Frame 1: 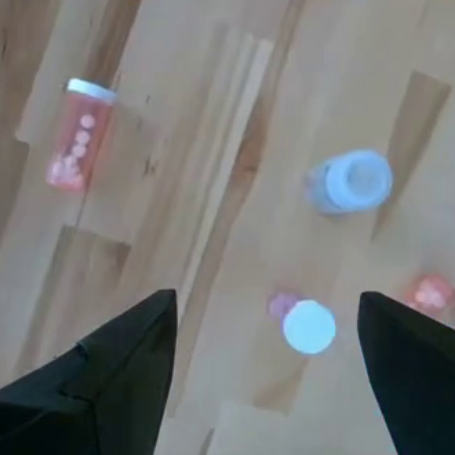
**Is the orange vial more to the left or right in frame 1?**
left

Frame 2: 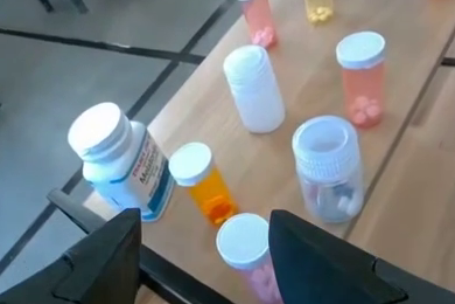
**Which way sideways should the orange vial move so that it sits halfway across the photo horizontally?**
left

